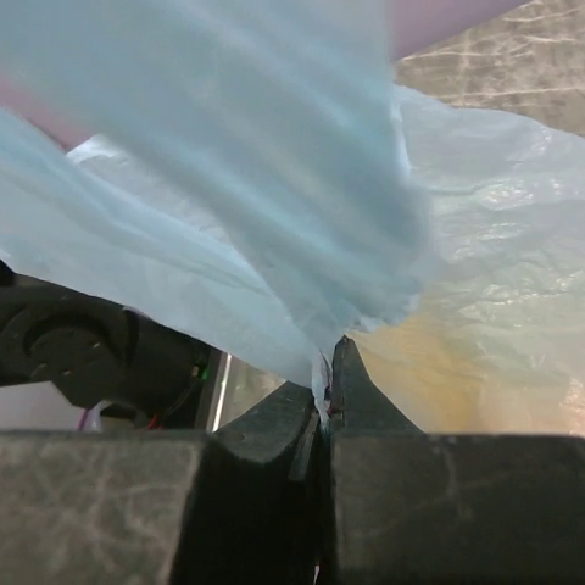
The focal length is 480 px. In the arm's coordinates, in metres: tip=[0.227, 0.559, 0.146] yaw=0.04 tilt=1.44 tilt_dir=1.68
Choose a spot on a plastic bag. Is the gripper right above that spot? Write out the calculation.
Plastic bag: at (578, 311)
Going straight down, the gripper lands at: (467, 439)
Gap right in the image ≈ 0.065 m
Gap up in the image ≈ 0.056 m
Image right, in the arm's axes = (cos(yaw), sin(yaw)) = (cos(0.04), sin(0.04)) = (0.999, 0.040)
Image up, in the arm's axes = (-sin(yaw), cos(yaw)) = (-0.040, 0.999)
Move = gap right × image right + gap up × image up = 0.065 × (0.999, 0.040) + 0.056 × (-0.040, 0.999) = (0.063, 0.059) m
New position = tip + move = (0.227, 0.559) + (0.063, 0.059) = (0.290, 0.618) m
Length of the move = √(0.063² + 0.059²) = 0.086 m
Lined up (within 0.02 m)? 0.086 ≥ 0.02, so no
